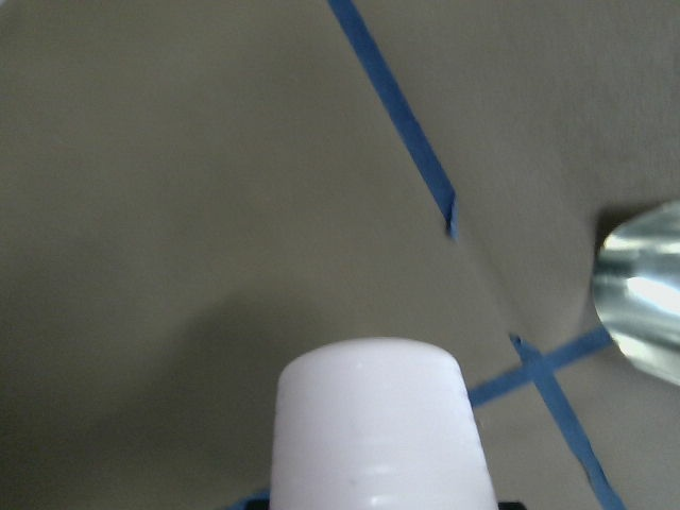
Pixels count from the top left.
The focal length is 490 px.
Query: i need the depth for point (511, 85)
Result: Roughly 22.3 centimeters from the viewpoint.
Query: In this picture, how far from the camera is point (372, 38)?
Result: I'd say 22.8 centimeters.
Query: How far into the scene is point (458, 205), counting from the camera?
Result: About 23.0 centimeters from the camera.
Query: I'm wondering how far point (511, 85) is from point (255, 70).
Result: It's about 11.8 centimeters.
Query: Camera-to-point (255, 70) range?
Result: Maybe 23.1 centimeters.
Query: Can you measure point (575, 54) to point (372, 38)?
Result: About 9.2 centimeters, straight-line.
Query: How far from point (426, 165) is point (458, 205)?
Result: Close to 2.4 centimeters.
